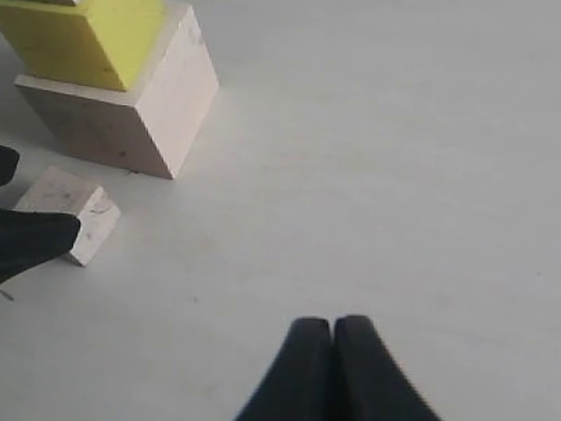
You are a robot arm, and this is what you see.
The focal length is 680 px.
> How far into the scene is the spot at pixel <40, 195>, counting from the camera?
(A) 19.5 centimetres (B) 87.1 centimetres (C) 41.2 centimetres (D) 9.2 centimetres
C
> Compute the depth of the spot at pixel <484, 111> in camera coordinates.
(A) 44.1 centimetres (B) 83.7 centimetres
A
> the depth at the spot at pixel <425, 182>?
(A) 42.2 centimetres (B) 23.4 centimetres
A
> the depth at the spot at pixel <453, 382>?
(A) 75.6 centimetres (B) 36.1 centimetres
B
